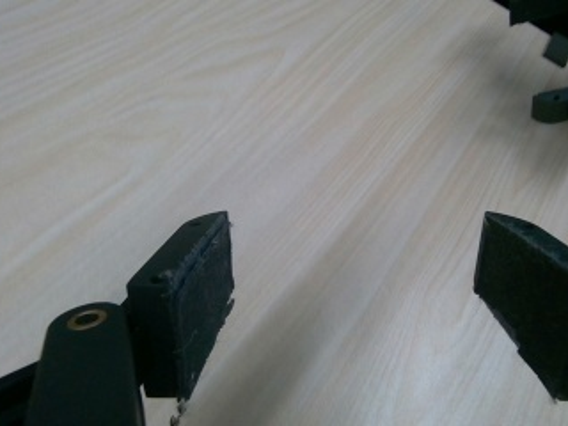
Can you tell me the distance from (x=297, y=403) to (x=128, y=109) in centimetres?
16.2

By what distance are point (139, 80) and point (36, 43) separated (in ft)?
0.185

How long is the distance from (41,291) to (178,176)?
72 millimetres

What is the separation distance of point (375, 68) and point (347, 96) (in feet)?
0.132

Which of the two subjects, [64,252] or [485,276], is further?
[64,252]

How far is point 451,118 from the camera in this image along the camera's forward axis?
0.810 ft

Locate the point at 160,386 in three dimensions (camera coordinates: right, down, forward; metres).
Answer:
(-0.022, 0.032, 0.073)

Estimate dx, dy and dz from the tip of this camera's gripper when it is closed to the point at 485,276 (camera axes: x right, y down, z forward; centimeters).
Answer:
(3.0, 0.8, -2.0)

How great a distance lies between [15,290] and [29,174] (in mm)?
53

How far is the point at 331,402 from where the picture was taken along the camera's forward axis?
148 millimetres

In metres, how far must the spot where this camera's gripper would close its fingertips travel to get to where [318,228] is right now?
0.075

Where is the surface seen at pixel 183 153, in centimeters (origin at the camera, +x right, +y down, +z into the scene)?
(-4.9, -3.0, 19.7)

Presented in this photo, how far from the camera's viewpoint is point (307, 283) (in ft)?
0.564

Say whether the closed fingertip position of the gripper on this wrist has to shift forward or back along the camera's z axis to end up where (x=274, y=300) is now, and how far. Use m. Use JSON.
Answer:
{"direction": "forward", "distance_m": 0.054}

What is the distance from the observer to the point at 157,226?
0.573ft

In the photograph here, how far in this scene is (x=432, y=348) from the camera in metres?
0.165

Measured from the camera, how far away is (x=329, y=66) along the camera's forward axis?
25.1 cm

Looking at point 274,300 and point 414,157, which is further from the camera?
point 414,157

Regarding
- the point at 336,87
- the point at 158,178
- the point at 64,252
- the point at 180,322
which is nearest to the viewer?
the point at 180,322

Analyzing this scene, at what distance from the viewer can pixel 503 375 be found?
16.3 centimetres

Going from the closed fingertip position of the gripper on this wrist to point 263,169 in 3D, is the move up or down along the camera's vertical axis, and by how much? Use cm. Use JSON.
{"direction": "up", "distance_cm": 3.0}

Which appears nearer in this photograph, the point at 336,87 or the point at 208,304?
the point at 208,304

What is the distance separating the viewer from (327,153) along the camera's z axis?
213 mm

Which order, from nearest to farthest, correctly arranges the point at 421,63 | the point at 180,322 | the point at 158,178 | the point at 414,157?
the point at 180,322 → the point at 158,178 → the point at 414,157 → the point at 421,63

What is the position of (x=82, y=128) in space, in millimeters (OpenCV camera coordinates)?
(-96, -41, 195)

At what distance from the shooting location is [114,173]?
0.185m

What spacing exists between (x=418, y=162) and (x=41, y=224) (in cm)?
18.9
